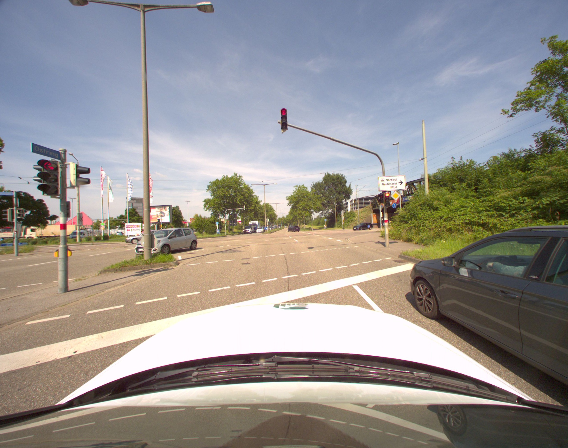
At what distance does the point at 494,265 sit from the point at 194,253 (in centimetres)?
1228

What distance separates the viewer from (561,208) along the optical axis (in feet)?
25.5

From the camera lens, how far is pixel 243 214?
6752cm

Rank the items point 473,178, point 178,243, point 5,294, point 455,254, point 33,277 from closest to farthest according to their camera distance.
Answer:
point 455,254 < point 5,294 < point 33,277 < point 178,243 < point 473,178

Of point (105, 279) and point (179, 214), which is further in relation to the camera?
point (179, 214)

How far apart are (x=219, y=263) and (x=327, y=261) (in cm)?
432

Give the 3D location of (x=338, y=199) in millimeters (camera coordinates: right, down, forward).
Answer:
(14992, -6751, 63125)

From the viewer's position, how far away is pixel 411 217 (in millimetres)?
16046

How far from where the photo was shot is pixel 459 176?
713 inches

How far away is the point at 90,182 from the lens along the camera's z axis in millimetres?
5427

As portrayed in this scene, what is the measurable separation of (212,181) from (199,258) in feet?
132

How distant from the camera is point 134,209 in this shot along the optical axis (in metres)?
58.2

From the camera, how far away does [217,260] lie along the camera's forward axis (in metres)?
9.19

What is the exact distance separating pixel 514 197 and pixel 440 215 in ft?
10.7

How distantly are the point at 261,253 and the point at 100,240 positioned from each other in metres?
30.7

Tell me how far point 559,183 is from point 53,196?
17107 mm

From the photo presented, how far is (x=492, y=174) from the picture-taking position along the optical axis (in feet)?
48.1

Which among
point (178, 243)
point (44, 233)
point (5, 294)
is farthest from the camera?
point (44, 233)

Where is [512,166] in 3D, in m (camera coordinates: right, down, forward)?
(15.57, -3.88, 14.72)

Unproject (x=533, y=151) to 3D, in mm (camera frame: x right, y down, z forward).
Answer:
(15832, -4527, 13710)

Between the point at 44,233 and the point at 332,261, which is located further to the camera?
the point at 44,233

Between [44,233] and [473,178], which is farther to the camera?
[44,233]

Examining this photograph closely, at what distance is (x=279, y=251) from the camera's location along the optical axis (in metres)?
11.6
